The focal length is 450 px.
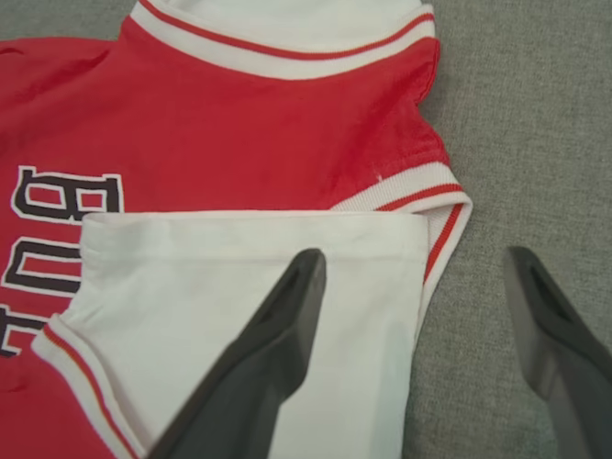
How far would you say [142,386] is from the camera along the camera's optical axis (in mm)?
183

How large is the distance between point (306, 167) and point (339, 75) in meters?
0.044

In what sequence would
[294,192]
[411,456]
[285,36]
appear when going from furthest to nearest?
[285,36], [294,192], [411,456]

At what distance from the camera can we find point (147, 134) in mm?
225

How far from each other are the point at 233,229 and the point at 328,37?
97 millimetres

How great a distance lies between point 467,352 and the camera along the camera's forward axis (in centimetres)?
14.7

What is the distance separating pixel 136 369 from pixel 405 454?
0.344 feet

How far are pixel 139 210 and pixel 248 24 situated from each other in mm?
101

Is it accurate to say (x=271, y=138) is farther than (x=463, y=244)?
Yes

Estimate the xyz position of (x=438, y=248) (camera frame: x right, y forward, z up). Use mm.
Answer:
(48, 159, -7)

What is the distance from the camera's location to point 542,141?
160 millimetres

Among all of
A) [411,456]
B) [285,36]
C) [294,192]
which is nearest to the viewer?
[411,456]

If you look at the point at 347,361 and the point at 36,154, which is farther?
the point at 36,154

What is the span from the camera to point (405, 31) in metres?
0.190

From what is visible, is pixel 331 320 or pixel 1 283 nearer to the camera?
pixel 331 320

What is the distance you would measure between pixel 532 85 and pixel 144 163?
17.1 centimetres

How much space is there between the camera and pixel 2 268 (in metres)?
0.226

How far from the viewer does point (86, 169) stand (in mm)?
228

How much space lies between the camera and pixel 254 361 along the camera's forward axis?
3.00 inches

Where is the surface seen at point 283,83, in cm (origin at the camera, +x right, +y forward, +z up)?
(-1.0, 20.8, 6.5)

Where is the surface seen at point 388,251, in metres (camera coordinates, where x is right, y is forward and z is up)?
(0.030, 0.164, -0.008)

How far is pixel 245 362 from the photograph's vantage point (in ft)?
0.250
